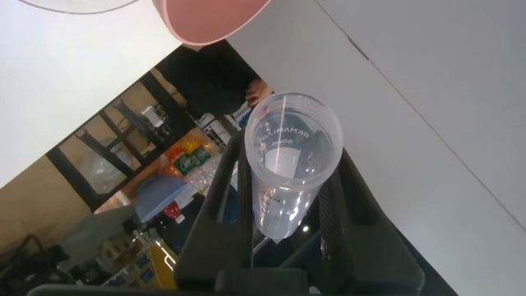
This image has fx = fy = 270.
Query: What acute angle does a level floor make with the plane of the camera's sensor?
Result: About 90°
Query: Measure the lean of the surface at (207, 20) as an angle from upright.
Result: About 13°
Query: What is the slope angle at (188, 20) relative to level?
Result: About 75°
